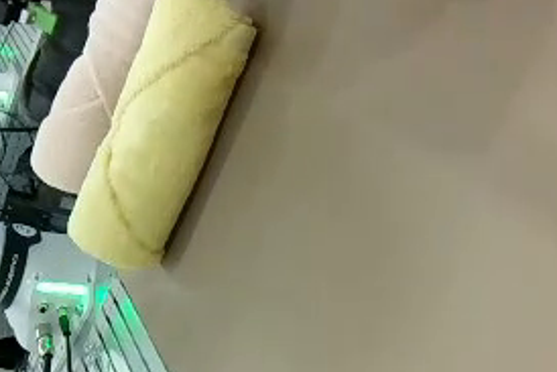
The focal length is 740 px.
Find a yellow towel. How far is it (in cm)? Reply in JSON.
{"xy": [190, 62], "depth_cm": 50.4}
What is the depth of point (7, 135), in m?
2.109
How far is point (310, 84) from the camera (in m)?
0.459
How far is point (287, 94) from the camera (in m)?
0.482
